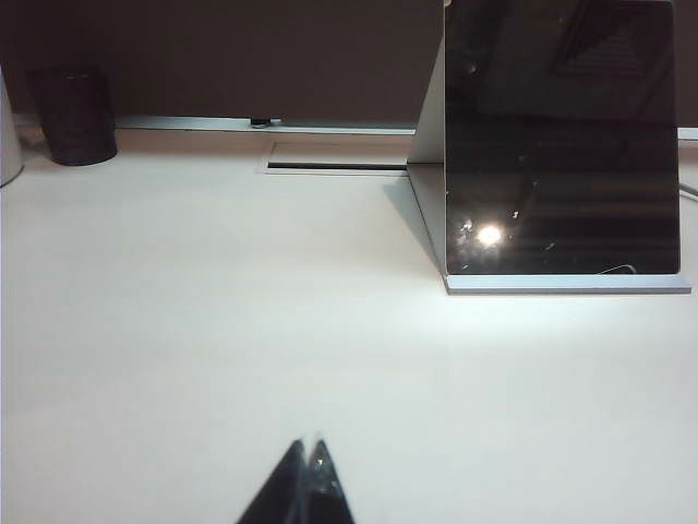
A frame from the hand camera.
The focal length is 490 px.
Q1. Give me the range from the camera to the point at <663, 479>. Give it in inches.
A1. approximately 9.5 inches

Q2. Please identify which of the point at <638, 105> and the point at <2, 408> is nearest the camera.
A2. the point at <2, 408>

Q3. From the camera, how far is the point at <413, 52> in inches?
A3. approximately 24.9 inches

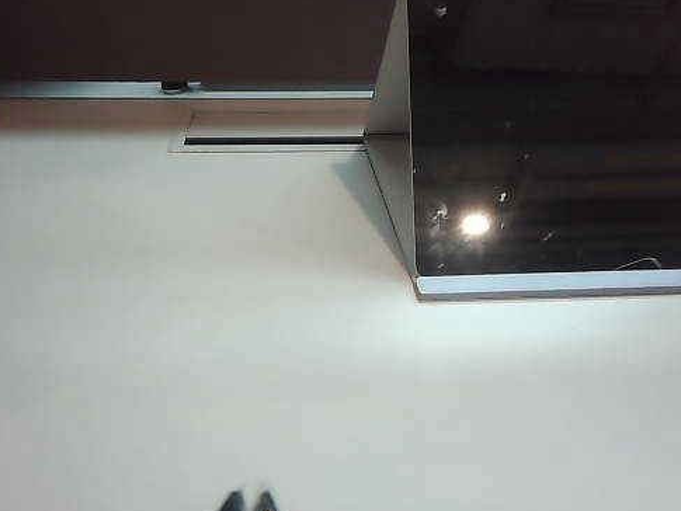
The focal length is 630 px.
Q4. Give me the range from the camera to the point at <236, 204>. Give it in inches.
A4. approximately 18.3 inches

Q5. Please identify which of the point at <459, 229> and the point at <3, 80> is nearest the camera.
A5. the point at <459, 229>

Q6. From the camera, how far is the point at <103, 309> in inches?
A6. approximately 13.6 inches

